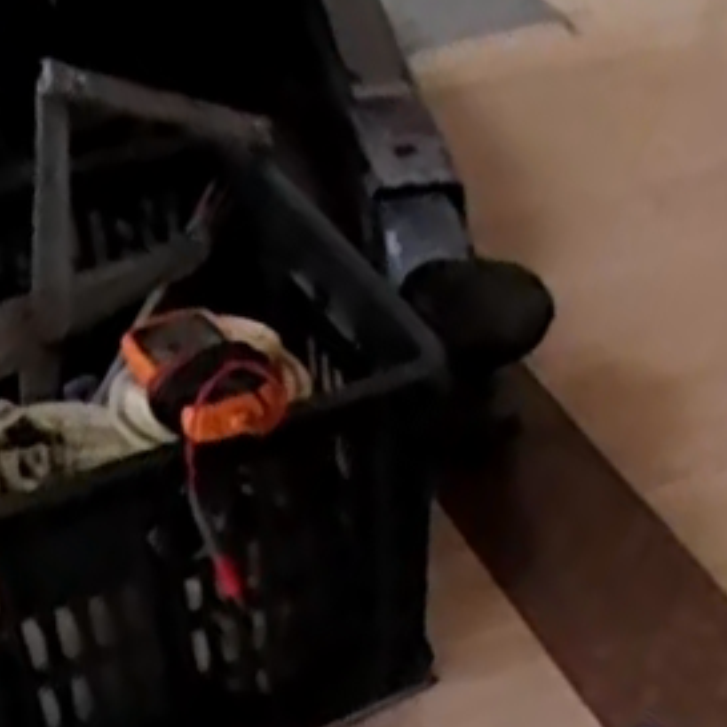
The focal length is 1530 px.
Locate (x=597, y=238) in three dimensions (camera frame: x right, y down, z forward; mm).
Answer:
(258, -137, 1685)

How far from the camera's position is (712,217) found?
1.56m

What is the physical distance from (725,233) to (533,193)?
24.5cm

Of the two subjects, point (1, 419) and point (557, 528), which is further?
point (557, 528)

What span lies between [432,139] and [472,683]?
56.3 cm

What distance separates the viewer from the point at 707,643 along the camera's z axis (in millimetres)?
1101

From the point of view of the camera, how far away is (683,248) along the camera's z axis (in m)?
1.61

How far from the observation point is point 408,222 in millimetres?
1377

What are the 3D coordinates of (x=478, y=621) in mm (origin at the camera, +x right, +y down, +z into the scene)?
(84, 190, 1113)

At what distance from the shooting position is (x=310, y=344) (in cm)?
107.9

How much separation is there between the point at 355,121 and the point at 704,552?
0.52 m

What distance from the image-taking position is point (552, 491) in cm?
122.4

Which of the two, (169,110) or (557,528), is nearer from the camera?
(169,110)

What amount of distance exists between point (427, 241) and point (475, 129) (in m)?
0.40

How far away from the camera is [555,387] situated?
1337 millimetres

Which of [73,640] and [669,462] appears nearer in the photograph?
[73,640]

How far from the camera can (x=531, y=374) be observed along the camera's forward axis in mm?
1313

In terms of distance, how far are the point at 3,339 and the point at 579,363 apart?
1.817ft

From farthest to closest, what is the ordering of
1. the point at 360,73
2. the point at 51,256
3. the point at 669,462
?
the point at 360,73, the point at 669,462, the point at 51,256

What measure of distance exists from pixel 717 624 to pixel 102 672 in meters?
0.46

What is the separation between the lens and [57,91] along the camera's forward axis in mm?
977

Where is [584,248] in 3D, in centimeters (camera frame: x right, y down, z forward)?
(24.7, -12.8, 170.9)

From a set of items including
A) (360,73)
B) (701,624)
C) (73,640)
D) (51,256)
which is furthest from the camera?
(360,73)
